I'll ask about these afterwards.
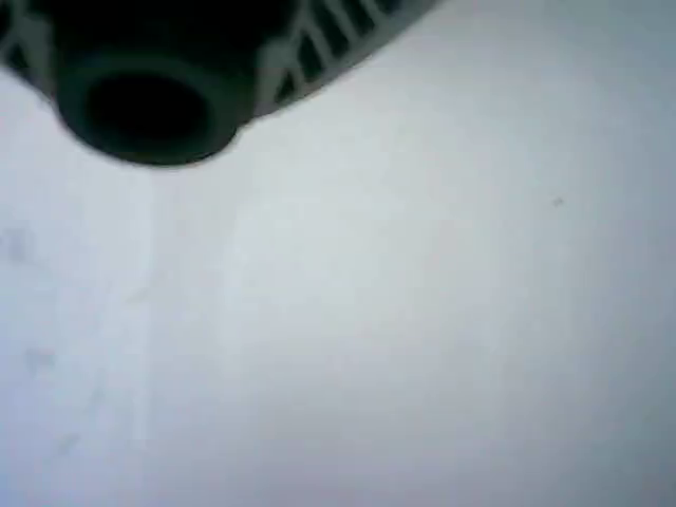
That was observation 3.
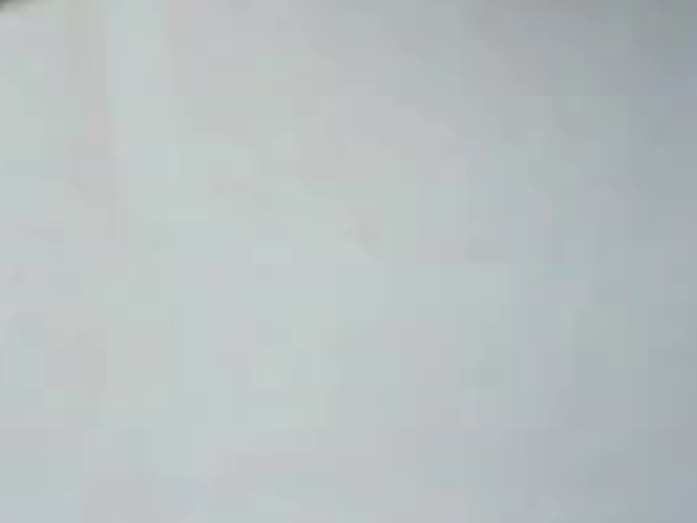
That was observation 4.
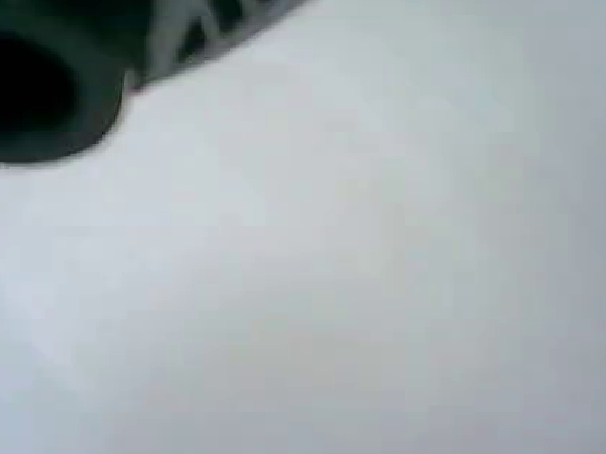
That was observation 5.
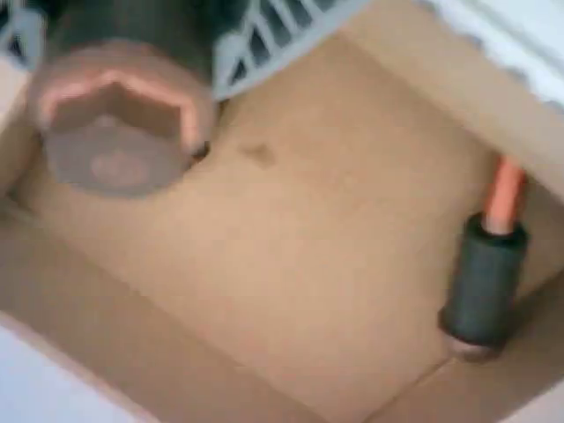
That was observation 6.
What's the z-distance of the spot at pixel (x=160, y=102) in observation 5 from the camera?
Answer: The spot at pixel (x=160, y=102) in observation 5 appears at a camera distance of 16.5 cm.
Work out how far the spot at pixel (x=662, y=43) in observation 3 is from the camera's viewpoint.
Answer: Relative to the camera, the spot at pixel (x=662, y=43) in observation 3 sits at a depth of 20.0 cm.
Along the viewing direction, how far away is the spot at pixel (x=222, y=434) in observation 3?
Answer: The image puts the spot at pixel (x=222, y=434) in observation 3 at a depth of 25.0 cm.
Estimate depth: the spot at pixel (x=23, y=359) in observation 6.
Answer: The spot at pixel (x=23, y=359) in observation 6 is at a depth of 21.1 cm.
